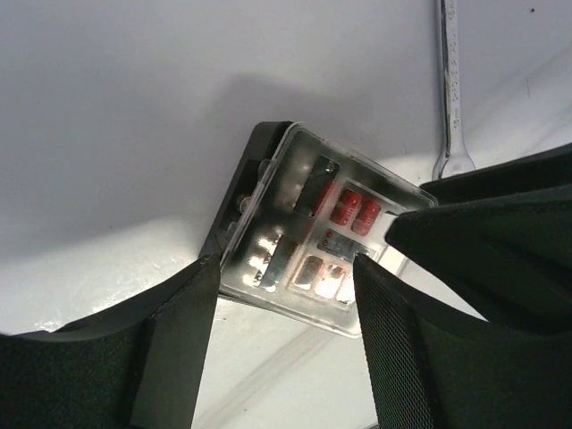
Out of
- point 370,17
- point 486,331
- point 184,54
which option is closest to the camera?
point 486,331

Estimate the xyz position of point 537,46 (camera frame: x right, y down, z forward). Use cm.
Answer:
(17.3, -11.7, 23.8)

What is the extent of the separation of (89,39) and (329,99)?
0.379ft

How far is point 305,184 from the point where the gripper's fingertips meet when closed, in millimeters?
36

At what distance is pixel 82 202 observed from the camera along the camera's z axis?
0.158 meters

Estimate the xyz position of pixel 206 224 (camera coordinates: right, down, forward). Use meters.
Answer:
(-0.041, 0.005, 0.183)

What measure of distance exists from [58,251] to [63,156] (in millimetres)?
44

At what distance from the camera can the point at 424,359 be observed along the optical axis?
0.072m

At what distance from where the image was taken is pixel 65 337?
62 mm

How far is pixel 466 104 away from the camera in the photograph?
22.8 cm

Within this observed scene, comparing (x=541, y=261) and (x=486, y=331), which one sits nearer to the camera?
(x=486, y=331)

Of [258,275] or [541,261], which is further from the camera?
[258,275]

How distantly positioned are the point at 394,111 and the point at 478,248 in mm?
113

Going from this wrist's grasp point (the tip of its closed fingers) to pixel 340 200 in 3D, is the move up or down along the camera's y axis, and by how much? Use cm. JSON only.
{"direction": "up", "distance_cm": 2.5}

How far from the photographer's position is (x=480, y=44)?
0.721 feet

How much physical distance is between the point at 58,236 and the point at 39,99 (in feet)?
0.195

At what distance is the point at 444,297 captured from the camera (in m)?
0.268

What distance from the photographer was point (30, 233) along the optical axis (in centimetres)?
15.4

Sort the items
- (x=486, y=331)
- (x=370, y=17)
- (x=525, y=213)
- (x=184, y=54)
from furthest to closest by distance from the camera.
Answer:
(x=370, y=17), (x=184, y=54), (x=525, y=213), (x=486, y=331)

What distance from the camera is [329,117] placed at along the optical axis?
19.3cm

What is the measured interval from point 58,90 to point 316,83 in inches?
4.73

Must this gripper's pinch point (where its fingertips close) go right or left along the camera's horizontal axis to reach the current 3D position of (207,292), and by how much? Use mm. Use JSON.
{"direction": "left", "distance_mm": 23}

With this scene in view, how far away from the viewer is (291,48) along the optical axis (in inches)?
6.93

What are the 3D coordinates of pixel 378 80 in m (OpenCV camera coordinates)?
(0.053, -0.077, 0.199)

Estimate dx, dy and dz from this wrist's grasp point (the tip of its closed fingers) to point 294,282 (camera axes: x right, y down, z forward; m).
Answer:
(0.010, 0.014, 0.019)

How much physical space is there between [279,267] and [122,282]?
8.0 centimetres

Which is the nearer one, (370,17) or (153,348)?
(153,348)
